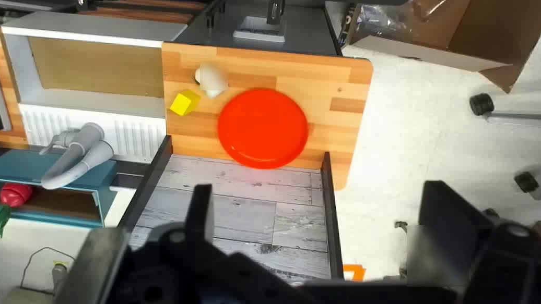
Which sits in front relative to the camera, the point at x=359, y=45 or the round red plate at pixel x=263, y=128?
round red plate at pixel x=263, y=128

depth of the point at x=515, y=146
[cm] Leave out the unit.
132.9

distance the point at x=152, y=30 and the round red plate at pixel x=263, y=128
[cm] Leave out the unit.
30.4

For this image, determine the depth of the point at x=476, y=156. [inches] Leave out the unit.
53.4

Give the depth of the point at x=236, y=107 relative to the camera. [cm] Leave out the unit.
75.1

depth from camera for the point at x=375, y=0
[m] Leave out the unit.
0.545

